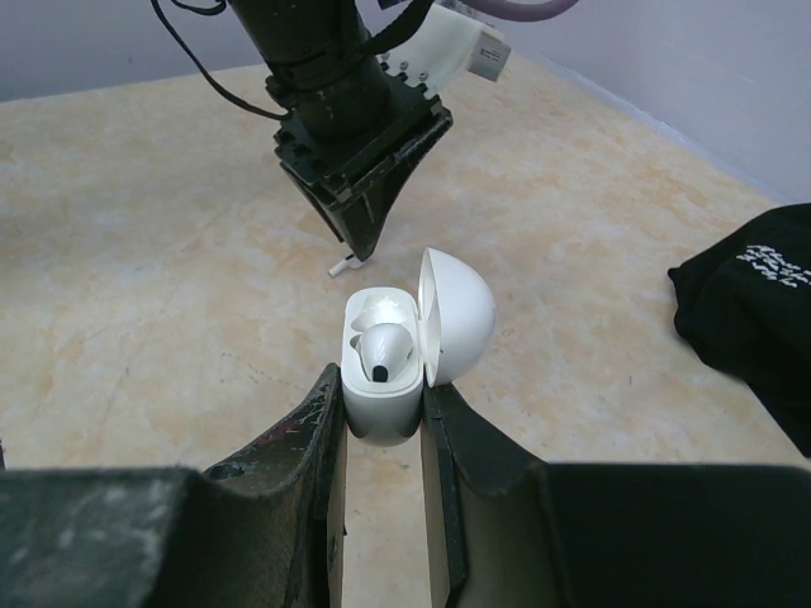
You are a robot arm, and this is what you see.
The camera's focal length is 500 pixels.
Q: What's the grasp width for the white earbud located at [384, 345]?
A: Approximately 1.3 cm.
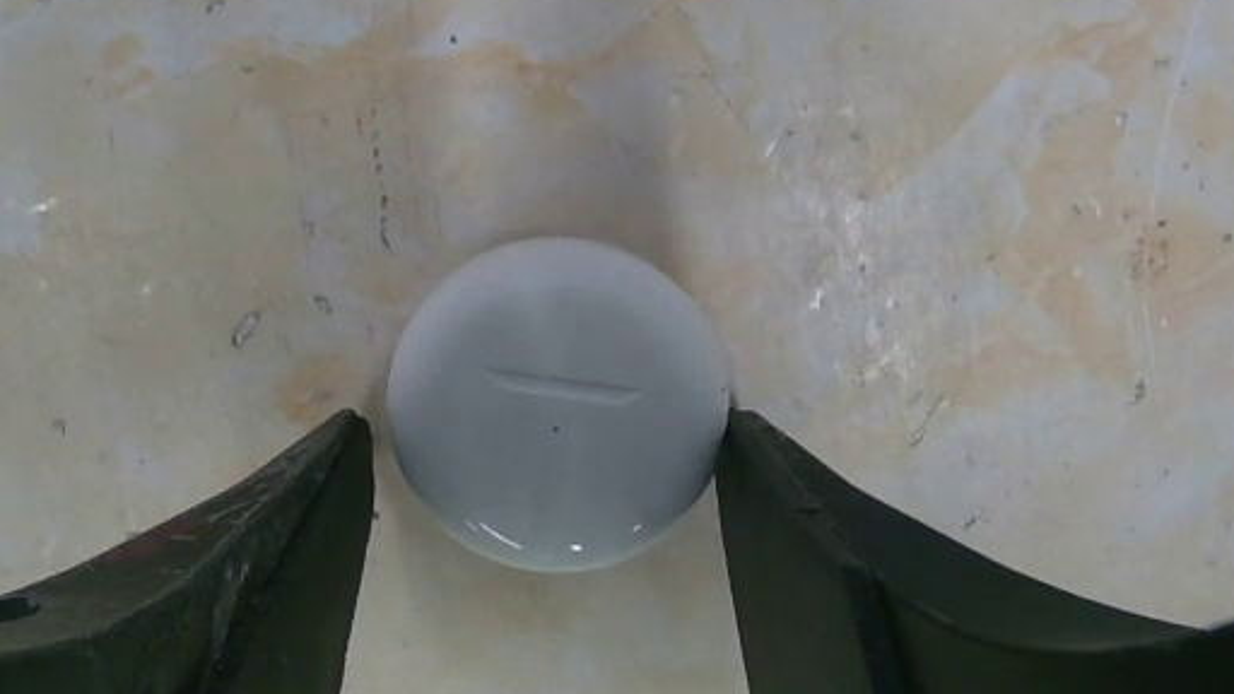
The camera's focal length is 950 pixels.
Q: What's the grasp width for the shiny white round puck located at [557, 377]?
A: Approximately 4.8 cm.
